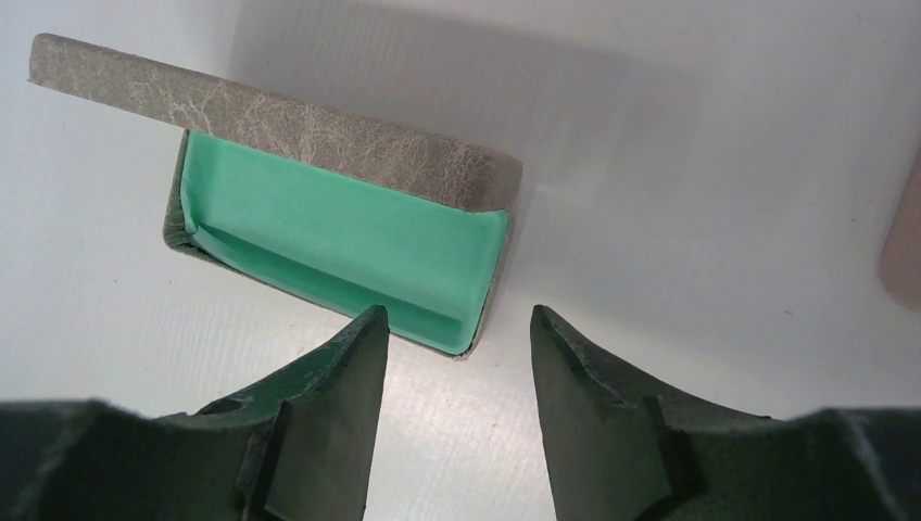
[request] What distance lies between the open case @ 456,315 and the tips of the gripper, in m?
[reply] 0.056 m away.
